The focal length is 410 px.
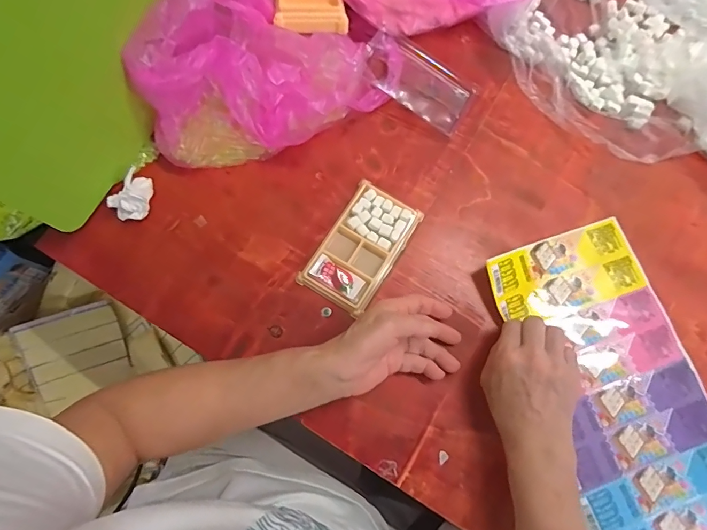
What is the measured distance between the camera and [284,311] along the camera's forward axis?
439 mm

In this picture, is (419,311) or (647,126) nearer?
(419,311)

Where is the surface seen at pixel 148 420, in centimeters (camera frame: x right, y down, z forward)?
(-16.4, 12.5, 33.4)

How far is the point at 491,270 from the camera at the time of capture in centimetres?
42.5

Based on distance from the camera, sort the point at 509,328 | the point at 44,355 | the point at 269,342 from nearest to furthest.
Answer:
the point at 509,328 < the point at 269,342 < the point at 44,355

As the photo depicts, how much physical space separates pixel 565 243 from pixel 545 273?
0.141ft

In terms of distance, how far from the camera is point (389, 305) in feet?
1.253

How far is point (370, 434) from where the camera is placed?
0.407 metres

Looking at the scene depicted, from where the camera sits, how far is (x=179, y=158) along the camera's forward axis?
0.464 m

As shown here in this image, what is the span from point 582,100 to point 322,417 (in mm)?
475

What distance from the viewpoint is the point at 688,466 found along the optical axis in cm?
39.8

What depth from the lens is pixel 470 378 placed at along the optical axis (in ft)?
1.389

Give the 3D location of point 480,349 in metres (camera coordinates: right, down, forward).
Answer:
(0.133, 0.088, 0.429)

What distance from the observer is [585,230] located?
0.461 m

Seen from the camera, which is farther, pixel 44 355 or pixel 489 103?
pixel 44 355

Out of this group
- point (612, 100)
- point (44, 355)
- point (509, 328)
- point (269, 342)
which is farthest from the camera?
point (44, 355)

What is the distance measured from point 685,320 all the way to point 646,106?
257 millimetres

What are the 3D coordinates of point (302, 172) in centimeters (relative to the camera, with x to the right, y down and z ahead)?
(-5.9, -10.8, 48.5)

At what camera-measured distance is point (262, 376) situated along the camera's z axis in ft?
1.173

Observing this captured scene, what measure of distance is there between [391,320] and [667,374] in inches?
12.04

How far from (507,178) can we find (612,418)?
27.6 cm

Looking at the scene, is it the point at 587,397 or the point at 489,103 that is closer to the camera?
the point at 587,397

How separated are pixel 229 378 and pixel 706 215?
547 millimetres
